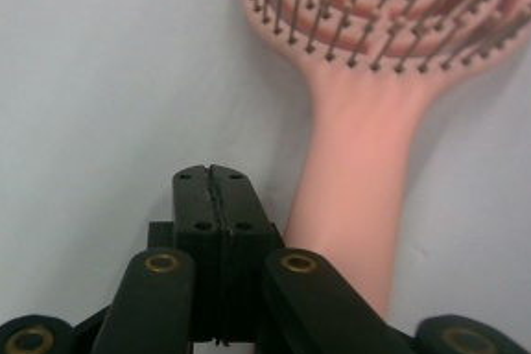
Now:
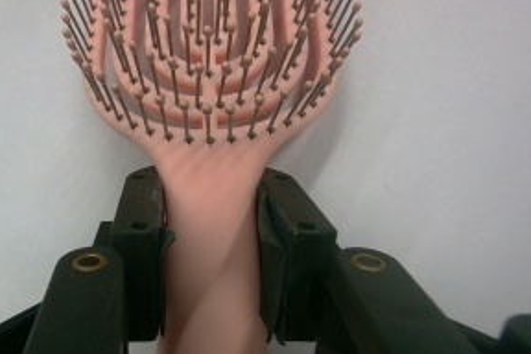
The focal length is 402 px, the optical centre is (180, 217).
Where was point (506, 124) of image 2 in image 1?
out of view
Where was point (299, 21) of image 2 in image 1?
out of view
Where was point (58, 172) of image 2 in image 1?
[196, 56]
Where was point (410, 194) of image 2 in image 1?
out of view
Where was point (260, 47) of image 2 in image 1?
out of view
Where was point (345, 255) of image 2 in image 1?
on the gripper
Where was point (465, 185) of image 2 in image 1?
out of view
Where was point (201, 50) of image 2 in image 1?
out of view
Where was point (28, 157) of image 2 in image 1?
[159, 41]
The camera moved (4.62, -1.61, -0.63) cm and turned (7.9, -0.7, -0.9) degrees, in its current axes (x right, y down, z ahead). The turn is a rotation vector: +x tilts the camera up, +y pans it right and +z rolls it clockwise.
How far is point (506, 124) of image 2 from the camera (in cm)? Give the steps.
Match in image 1: out of view, so can't triangulate
Depth ~ 10.6 cm
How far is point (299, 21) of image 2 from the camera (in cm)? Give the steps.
Match in image 1: out of view, so can't triangulate
Depth ~ 9.8 cm
